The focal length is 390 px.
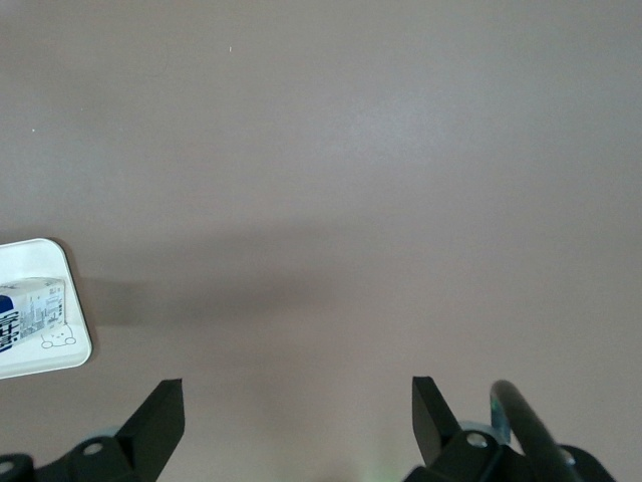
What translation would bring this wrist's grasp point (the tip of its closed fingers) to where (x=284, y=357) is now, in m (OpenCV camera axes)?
(-0.054, 0.130, 0.474)

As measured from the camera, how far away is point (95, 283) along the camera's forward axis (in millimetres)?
622

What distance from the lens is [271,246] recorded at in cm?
60.5

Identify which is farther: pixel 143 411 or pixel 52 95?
pixel 52 95

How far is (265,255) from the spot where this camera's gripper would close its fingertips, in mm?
453

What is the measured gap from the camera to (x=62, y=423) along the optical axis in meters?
0.669

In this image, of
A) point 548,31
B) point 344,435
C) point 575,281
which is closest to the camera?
point 548,31

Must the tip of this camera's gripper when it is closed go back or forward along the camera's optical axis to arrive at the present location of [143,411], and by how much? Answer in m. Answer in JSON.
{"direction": "back", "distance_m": 0.041}

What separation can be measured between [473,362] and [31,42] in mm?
829

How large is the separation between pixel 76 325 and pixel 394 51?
2.138 feet

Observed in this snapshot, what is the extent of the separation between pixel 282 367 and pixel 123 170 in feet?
1.306

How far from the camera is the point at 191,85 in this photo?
1.851ft

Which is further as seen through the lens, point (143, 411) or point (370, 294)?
point (370, 294)

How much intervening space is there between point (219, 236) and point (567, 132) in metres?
0.542

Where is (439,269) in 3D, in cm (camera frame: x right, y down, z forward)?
(18.1, 4.2, 60.5)

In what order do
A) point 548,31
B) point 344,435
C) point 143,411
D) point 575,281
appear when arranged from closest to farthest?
point 143,411
point 548,31
point 575,281
point 344,435

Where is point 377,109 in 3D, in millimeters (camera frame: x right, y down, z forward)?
(79, -193, 564)

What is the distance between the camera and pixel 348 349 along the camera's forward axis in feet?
2.076

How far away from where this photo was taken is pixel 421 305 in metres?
0.616

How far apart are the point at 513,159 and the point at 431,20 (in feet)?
0.754

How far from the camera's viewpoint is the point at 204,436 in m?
0.668

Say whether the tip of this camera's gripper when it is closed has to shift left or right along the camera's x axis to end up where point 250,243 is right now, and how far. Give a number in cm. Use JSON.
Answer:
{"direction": "left", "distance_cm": 10.3}

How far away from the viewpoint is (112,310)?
629 mm

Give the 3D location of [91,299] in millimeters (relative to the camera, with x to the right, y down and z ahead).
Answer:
(-377, 93, 627)

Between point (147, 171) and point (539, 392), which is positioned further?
point (539, 392)

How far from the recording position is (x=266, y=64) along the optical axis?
557 mm

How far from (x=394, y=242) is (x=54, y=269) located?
1.766 feet
